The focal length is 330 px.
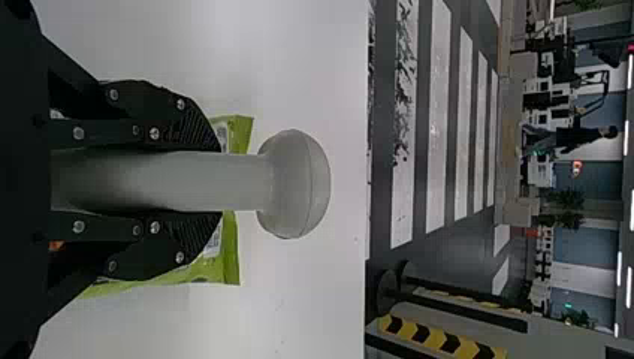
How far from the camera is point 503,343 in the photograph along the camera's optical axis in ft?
6.692

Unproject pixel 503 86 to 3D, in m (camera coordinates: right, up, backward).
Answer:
(3.251, 1.656, -5.795)

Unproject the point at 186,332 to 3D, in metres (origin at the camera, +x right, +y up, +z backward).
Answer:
(-0.133, -0.151, -0.315)

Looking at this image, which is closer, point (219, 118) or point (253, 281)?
point (219, 118)

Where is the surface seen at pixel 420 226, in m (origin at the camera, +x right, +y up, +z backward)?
(0.886, -0.436, -2.912)

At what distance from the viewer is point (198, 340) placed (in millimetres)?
326

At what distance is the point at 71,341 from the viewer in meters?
0.241

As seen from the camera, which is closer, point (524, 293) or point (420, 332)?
point (420, 332)

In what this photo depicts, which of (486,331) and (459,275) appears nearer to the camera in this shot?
(486,331)

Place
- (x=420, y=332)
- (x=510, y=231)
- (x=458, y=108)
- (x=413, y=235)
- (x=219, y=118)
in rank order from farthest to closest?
(x=510, y=231) → (x=458, y=108) → (x=413, y=235) → (x=420, y=332) → (x=219, y=118)

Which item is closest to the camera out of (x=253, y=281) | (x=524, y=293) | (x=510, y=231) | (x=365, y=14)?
(x=253, y=281)

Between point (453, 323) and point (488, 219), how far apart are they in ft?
12.015

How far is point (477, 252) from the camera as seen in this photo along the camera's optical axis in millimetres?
4844

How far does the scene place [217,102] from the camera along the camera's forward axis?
0.337 metres

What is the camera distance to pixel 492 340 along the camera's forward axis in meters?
2.067

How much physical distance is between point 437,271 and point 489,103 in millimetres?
3089

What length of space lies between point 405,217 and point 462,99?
201.8 centimetres

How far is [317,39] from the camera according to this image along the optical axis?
463 mm

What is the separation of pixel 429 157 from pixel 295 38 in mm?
2804

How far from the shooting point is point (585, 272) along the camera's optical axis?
11.356 meters

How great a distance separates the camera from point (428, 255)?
3.114 meters

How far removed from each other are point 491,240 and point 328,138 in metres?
6.092

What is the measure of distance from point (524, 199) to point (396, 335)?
6187 mm
